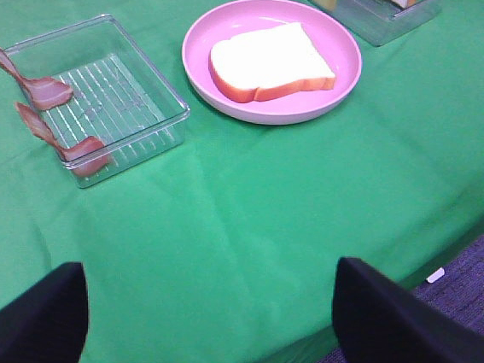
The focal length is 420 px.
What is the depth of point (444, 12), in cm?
59.7
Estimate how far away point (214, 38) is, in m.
0.538
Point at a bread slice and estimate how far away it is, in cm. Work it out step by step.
Position in the image: (274, 62)
Edge pixels: (211, 73), (319, 54)
Size in the image = sqrt((319 - 211)^2 + (73 - 54)^2) = 110 px
True size: about 13.2 cm
Depth = focal length * true size / size in the image = 420 * 13.2 / 110 = 50.4 cm
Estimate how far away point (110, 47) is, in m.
0.523
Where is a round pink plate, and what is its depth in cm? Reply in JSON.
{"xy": [232, 18], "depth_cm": 55.3}
